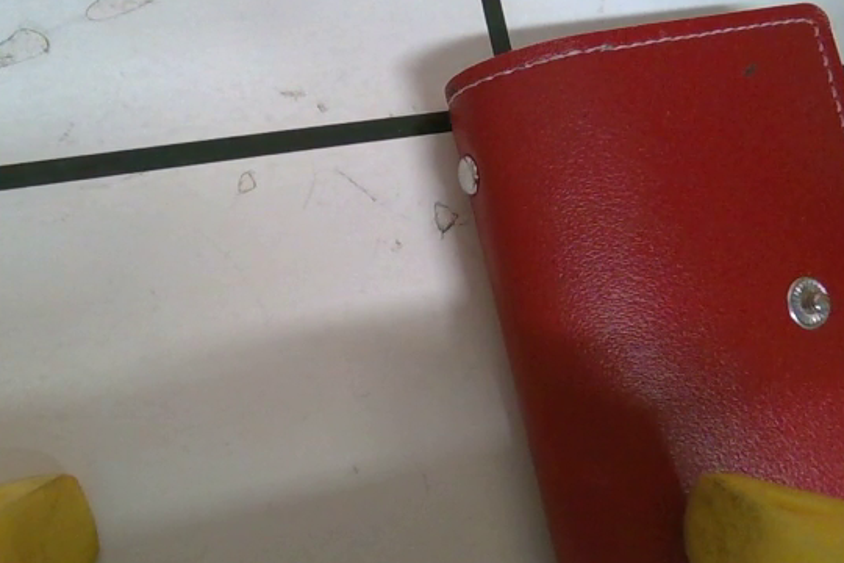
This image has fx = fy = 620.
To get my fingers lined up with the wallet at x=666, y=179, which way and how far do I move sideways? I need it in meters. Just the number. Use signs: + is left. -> -0.046
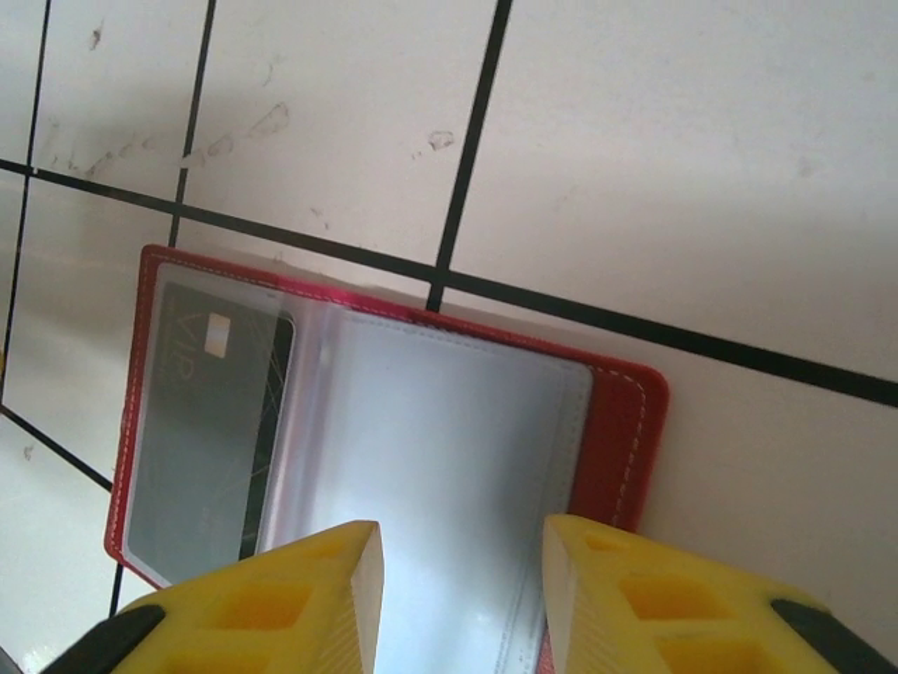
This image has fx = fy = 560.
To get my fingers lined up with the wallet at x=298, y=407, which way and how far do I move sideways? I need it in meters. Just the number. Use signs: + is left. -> 0.040
